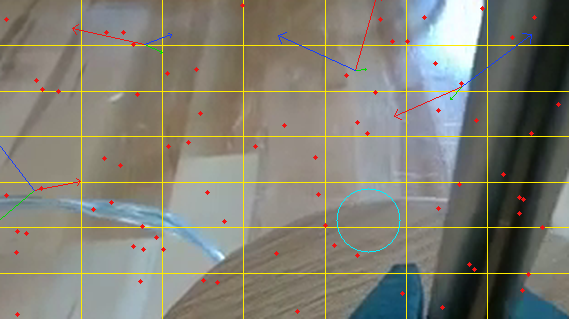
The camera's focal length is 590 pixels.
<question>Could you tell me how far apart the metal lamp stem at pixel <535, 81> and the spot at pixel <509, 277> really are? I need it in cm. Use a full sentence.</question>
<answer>From the metal lamp stem at pixel <535, 81> to the spot at pixel <509, 277> it is 2.8 cm.</answer>
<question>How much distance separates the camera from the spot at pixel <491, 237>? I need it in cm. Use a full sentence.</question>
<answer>The range from the camera to the spot at pixel <491, 237> is 6.5 cm.</answer>
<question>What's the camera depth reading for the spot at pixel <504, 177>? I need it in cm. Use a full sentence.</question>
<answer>The distance from the camera to the spot at pixel <504, 177> is 6.0 cm.</answer>
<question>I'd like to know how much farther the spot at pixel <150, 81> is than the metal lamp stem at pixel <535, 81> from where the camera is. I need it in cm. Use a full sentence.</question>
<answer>The distance from the camera to the spot at pixel <150, 81> minus the distance to the metal lamp stem at pixel <535, 81> comes out to 31.4 cm.</answer>
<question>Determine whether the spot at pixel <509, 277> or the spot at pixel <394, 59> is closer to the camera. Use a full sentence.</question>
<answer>Out of the spot at pixel <509, 277> and the spot at pixel <394, 59>, closest to the camera is the spot at pixel <509, 277>.</answer>
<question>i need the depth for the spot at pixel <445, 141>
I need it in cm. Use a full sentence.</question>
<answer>Relative to the camera, the spot at pixel <445, 141> sits at a depth of 29.6 cm.</answer>
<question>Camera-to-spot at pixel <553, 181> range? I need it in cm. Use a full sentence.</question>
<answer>The spot at pixel <553, 181> lies at roughly 5.9 cm from the camera.</answer>
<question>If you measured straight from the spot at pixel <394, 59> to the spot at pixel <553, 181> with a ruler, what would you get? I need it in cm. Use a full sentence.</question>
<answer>A string stretched from the spot at pixel <394, 59> to the spot at pixel <553, 181> would measure 30.8 cm.</answer>
